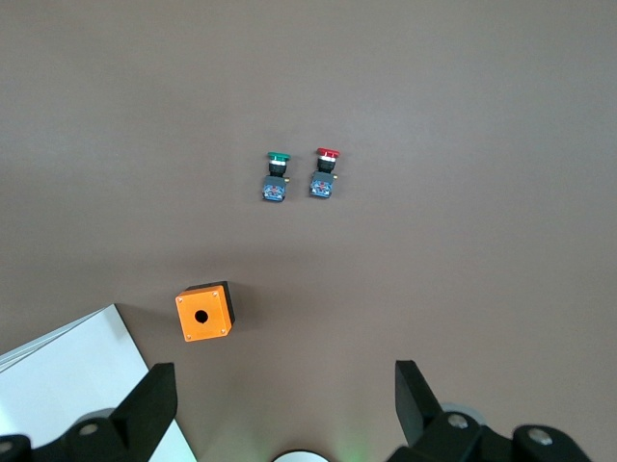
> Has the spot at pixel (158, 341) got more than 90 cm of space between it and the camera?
No.
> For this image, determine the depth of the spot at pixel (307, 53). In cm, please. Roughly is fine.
Approx. 60 cm.
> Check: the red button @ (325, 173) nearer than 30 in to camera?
Yes.
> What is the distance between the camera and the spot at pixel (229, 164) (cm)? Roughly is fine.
Approx. 63 cm.
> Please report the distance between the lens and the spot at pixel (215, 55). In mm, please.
Approx. 607 mm.
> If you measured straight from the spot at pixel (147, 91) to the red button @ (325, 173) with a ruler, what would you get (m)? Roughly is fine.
Approx. 0.33 m.
